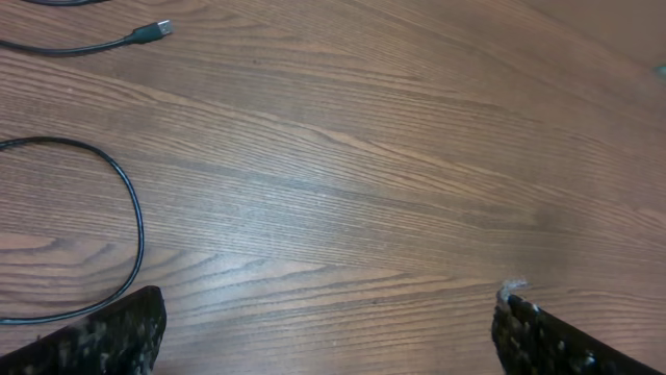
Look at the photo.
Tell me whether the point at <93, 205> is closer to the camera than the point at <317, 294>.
yes

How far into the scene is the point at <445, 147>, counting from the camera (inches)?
Close to 19.3 in.

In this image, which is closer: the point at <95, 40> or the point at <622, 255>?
Pretty sure it's the point at <95, 40>.

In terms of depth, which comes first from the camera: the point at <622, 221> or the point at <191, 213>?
The point at <191, 213>, I think.

